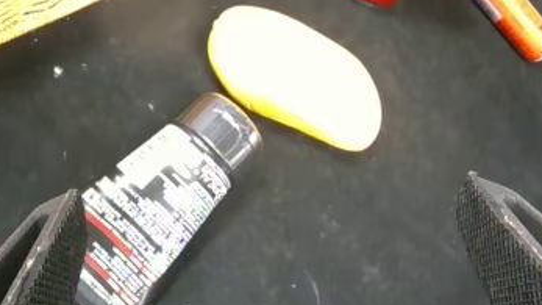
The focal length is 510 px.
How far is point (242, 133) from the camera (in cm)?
27.0
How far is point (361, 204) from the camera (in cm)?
33.2
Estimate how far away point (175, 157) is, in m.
0.260
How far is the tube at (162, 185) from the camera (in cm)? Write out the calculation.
True size ≈ 13.1 cm
Endpoints: (78, 303), (225, 98)
Apparent size = sqrt((225 - 78)^2 + (303 - 98)^2) = 252 px
Depth = focal length * true size / apparent size = 510 * 13.1 / 252 = 26.5 cm
